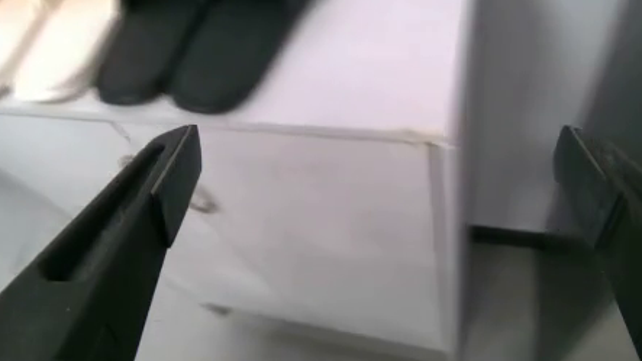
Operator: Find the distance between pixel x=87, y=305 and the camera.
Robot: around 7 cm
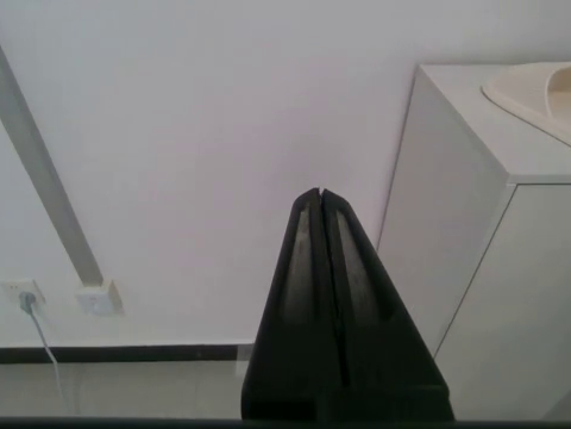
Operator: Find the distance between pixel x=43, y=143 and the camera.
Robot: around 64 cm
